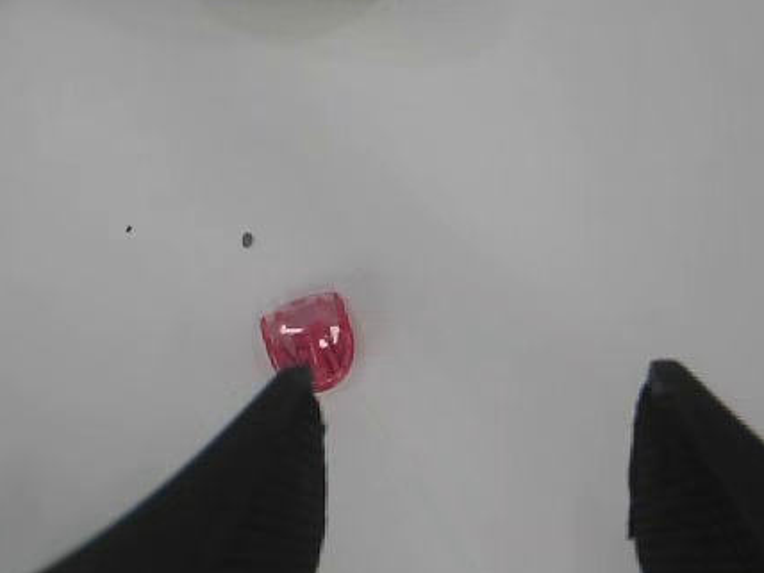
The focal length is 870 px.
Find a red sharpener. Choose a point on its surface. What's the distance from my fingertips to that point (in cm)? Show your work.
Where the fingertips would meet: pixel (475, 388), depth ≈ 12.1 cm
Red sharpener: pixel (309, 336), depth ≈ 37.5 cm
Forward = object depth - fingertip depth = 37.5 - 12.1 = 25.4 cm
Right of the fingertips ≈ -7.3 cm
Down from the fingertips ≈ 3.1 cm
Total distance = √(forward² + right² + down²) = √(25.4² + (-7.3)² + 3.1²) = 26.6 cm
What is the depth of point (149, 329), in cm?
38.2
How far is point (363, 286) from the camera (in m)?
0.398
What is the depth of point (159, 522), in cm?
8.0
